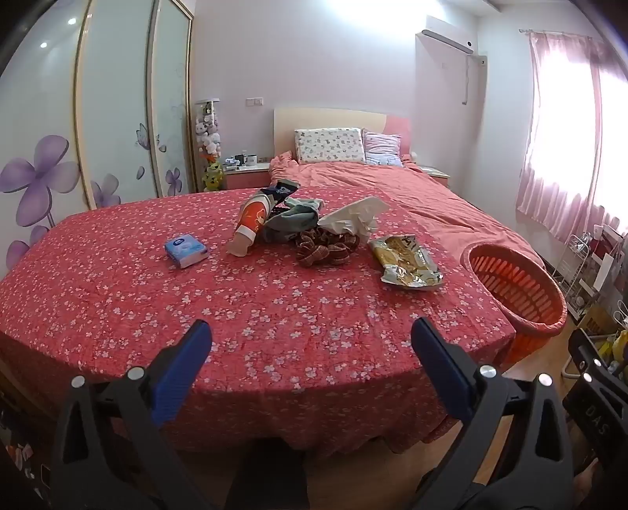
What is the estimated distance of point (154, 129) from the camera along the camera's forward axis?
1.244 metres

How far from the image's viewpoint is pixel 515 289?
0.428 meters

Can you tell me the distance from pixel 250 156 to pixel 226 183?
1.108 feet

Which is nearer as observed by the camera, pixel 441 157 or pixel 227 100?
pixel 227 100

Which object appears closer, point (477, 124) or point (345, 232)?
point (345, 232)

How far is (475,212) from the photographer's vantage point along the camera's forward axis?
1.311 meters

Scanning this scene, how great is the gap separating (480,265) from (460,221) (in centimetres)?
85.6

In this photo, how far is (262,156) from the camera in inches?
88.96

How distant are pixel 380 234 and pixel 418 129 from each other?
2601 mm

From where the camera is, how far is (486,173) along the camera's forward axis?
2320 millimetres

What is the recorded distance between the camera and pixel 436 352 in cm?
8.3

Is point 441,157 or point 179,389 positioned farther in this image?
point 441,157

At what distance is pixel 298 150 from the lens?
6.660 feet

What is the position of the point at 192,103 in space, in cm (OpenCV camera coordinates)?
(-118.9, -150.9, 181.3)

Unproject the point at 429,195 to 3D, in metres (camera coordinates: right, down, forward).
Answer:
(0.816, -0.428, 1.516)

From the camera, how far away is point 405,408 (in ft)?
0.855

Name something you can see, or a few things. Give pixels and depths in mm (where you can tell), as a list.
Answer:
- crumpled yellow snack wrapper [406,261]: 341 mm
- crumpled white tissue [353,218]: 359 mm
- blue tissue pack [187,250]: 334 mm
- orange paper cup [251,228]: 340 mm
- red floral bedspread [275,314]: 265 mm
- wardrobe [98,130]

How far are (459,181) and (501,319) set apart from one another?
3.245 m
